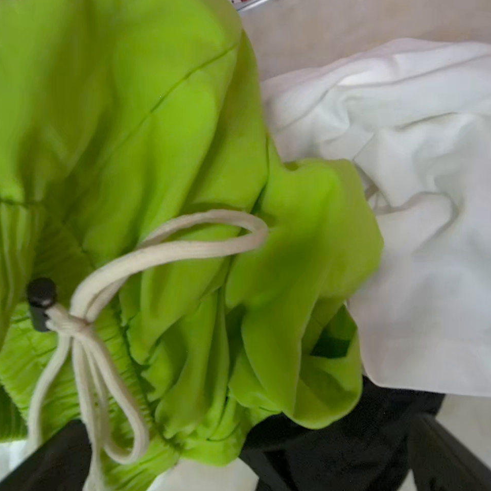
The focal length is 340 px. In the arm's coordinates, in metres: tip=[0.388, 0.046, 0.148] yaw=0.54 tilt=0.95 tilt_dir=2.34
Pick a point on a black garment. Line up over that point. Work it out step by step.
Black garment: at (334, 472)
Spot straight below the gripper: (309, 431)
Offset right in the picture ≈ 0.010 m
Offset up in the picture ≈ -0.018 m
Picture right, in the arm's axes = (cos(yaw), sin(yaw)) = (cos(0.54), sin(0.54)) = (0.858, 0.514)
Picture up, in the arm's axes = (-sin(yaw), cos(yaw)) = (-0.514, 0.858)
Move = offset right * picture right + offset up * picture up = 0.010 * (0.858, 0.514) + (-0.018) * (-0.514, 0.858) = (0.018, -0.010) m
New position = tip + move = (0.388, 0.046) + (0.018, -0.010) = (0.406, 0.036) m
Distance to move = sqrt(0.018^2 + (-0.010)^2) = 0.021 m
Lined up already (within 0.02 m)? 0.021 >= 0.02, so no
